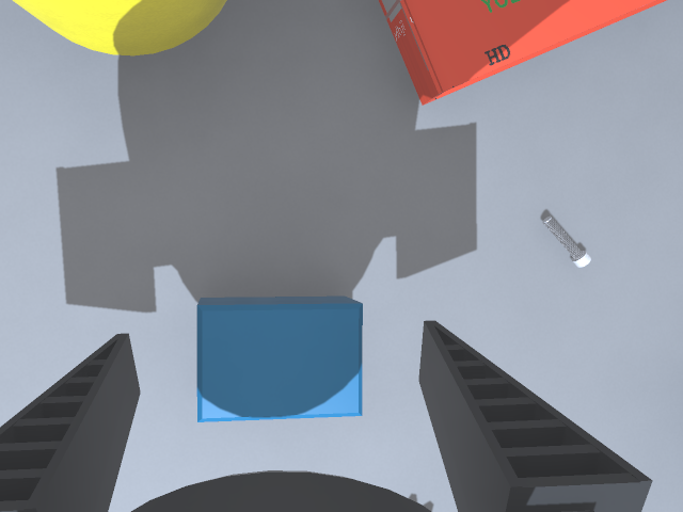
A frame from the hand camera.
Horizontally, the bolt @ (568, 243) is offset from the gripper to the right.
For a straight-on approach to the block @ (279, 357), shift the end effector 0.0 cm to the right and 0.4 cm down.
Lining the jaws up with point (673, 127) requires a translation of 12.3 cm to the right and 3.6 cm up.
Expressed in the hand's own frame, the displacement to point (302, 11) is 0.8 cm to the right, 6.9 cm up and 6.7 cm forward.
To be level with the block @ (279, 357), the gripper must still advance 0.6 cm.
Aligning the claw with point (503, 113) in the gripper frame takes 6.7 cm to the right and 4.2 cm up.
